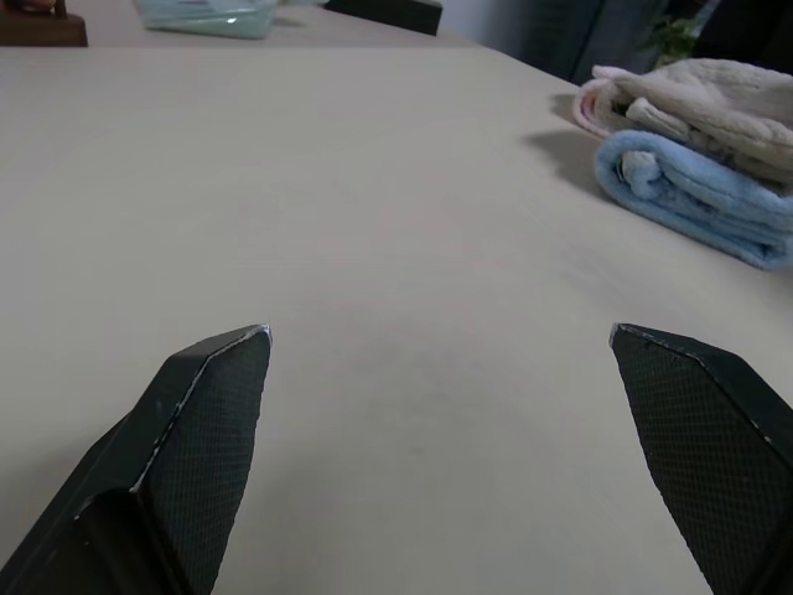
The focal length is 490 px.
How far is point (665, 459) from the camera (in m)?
0.083
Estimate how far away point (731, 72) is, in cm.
37.1
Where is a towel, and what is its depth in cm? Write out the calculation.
Pixel: (662, 180)
Endpoints: (683, 233), (716, 162)
Apparent size = √((716 - 683)² + (233 - 162)²) = 78 px
True size ≈ 5.1 cm
Depth = focal length × true size / apparent size = 490 × 5.1 / 78 = 32.0 cm
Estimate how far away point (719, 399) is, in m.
0.069
